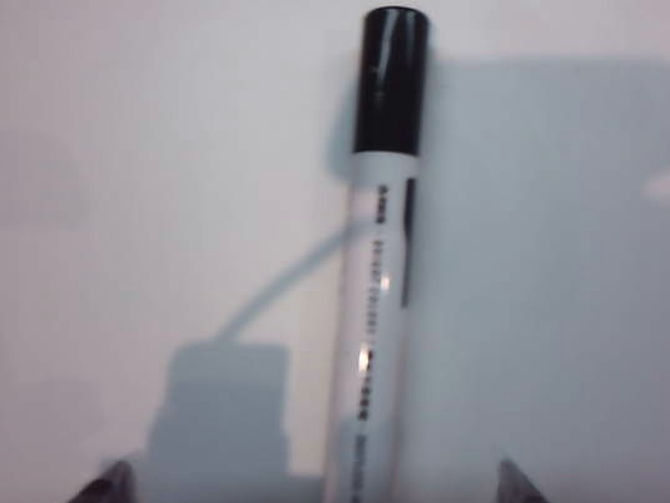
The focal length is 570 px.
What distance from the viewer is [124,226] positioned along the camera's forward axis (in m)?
0.154

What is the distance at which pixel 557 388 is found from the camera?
5.11 inches

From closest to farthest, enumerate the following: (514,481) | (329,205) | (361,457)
(514,481), (361,457), (329,205)

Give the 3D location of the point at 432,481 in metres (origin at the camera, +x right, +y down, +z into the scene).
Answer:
(0.023, 0.054, 0.135)

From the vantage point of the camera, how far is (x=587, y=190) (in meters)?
0.130

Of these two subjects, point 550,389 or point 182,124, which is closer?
point 550,389

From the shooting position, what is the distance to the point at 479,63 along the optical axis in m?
0.137

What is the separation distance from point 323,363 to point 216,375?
0.092 feet

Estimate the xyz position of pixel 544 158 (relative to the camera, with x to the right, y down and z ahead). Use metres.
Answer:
(0.050, -0.022, 0.133)

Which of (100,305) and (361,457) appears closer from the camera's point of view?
(361,457)

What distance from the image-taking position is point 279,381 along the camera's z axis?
0.471 feet

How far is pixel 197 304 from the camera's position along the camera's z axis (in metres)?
0.149

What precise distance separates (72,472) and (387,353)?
93mm

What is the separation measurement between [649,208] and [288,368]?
0.307 ft

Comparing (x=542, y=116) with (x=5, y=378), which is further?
(x=5, y=378)

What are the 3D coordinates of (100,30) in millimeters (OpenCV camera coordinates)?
(-64, -60, 159)

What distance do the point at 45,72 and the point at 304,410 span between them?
116 millimetres

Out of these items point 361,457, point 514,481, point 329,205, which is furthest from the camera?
point 329,205

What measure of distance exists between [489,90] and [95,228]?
108 mm

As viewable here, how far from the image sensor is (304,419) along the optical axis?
14.2 cm

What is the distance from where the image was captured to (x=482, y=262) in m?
0.135

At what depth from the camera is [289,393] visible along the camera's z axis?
0.143m

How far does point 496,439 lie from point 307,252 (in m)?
0.063
